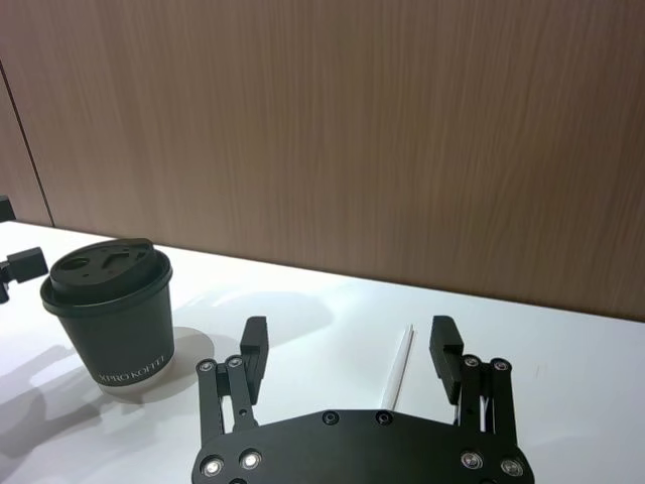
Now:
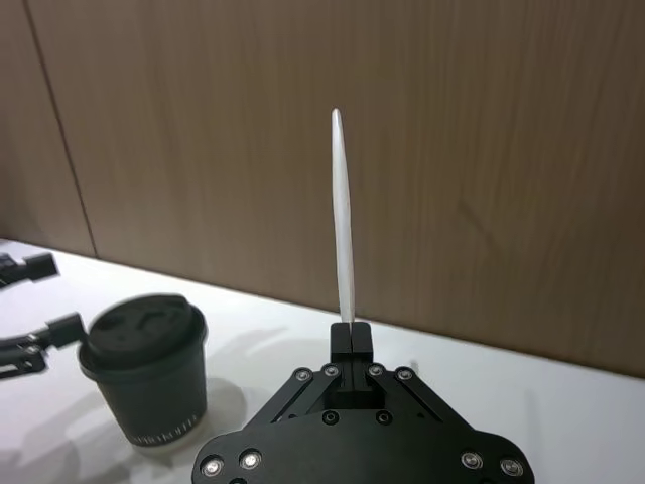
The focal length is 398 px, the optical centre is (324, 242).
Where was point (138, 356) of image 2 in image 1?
[103, 290]
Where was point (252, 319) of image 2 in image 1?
[217, 275]
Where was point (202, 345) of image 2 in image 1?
[167, 283]
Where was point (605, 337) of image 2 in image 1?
[545, 273]
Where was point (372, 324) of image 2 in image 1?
[334, 275]
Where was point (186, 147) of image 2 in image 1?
[145, 106]
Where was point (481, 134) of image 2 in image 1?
[431, 83]
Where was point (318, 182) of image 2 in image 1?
[279, 136]
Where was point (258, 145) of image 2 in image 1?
[218, 101]
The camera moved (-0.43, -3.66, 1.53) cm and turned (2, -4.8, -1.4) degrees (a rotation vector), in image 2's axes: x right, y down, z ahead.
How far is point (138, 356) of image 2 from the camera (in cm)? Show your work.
In image 1: (103, 290)
Lens distortion: small
With the camera's turn undone = (103, 290) rotated by (-2, 4.8, 1.4) degrees = (143, 297)
Parallax in y = 297 − 356 = -59 px
Pixels from centre = 297 − 242 = 55 px
Depth = (focal length × move down − pixels from centre × move ahead) / parallax = (398 × (-3.66) − 55 × 1.53) / (-59) = (-1456.68 − 84.15) / (-59) = -1540.83 / (-59) = 26.1 cm
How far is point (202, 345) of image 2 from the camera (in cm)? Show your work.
In image 1: (167, 283)
Lens distortion: small
With the camera's turn undone = (167, 283) rotated by (-2, 4.8, 1.4) degrees = (203, 292)
Parallax in y = 292 − 345 = -53 px
Pixels from centre = 292 − 242 = 50 px
Depth = (focal length × move down − pixels from centre × move ahead) / parallax = (398 × (-3.66) − 50 × 1.53) / (-53) = (-1456.68 − 76.5) / (-53) = -1533.18 / (-53) = 28.9 cm
